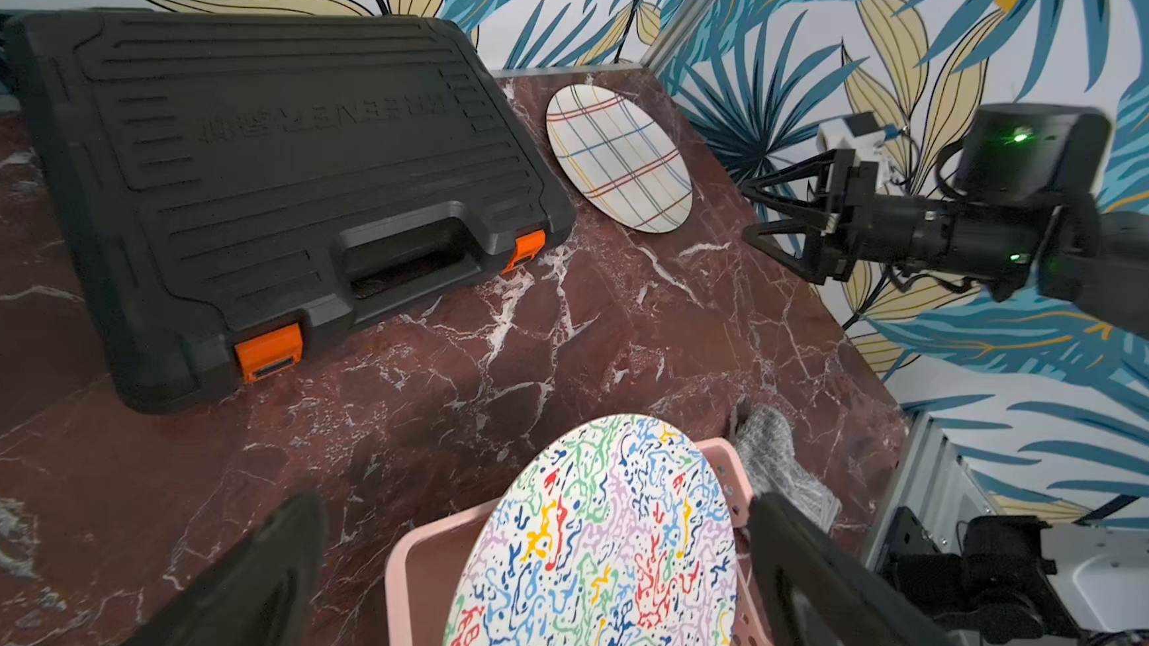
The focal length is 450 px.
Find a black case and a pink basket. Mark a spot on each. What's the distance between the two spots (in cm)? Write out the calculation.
Black case: at (302, 171), depth ≈ 33.3 cm
Pink basket: at (425, 571), depth ≈ 31.4 cm
Offset in the image plane ≈ 28.5 cm
Depth offset = 33.3 - 31.4 = 1.9 cm
Total distance = √(offset in the image plane² + depth offset²) = √(28.5² + 1.9²) = 28.6 cm
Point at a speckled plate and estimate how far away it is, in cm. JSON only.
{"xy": [597, 571], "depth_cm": 30.9}
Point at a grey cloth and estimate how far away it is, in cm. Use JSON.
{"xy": [766, 441], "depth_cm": 47.2}
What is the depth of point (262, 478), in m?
0.30
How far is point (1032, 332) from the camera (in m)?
0.60
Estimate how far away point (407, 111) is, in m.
0.41
